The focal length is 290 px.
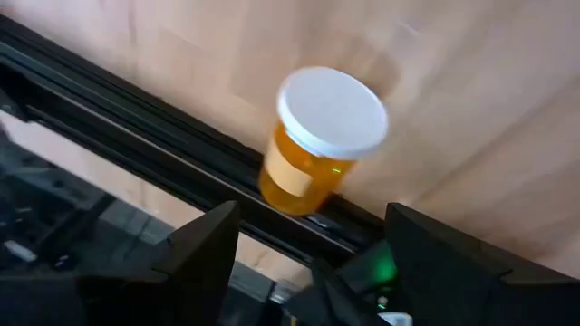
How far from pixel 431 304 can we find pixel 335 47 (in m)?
0.105

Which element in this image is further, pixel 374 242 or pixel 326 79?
pixel 374 242

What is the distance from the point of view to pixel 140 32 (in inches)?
6.22

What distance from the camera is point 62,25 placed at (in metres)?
0.174

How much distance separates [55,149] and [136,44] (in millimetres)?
207

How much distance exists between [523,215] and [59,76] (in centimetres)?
28.5

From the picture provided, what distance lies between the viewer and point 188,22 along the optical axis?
14.4cm

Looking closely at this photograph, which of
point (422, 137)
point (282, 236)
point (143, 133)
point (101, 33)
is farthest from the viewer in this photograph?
point (282, 236)

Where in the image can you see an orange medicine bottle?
[299,167]

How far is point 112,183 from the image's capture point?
308mm

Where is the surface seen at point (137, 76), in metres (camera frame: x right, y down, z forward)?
(-0.096, -0.056, 0.182)

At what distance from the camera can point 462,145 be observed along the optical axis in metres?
0.143

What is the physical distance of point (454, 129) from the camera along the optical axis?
0.139 meters

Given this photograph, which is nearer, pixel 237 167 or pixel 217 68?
pixel 217 68

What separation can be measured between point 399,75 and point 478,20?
0.034 m

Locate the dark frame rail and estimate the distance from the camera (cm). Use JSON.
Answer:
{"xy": [136, 136], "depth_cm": 20.1}

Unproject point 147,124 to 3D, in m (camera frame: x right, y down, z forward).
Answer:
(-0.091, -0.026, 0.185)

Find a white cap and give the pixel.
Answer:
(331, 110)

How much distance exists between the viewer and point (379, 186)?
7.09 inches

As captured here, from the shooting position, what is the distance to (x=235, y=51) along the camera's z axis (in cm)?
14.8
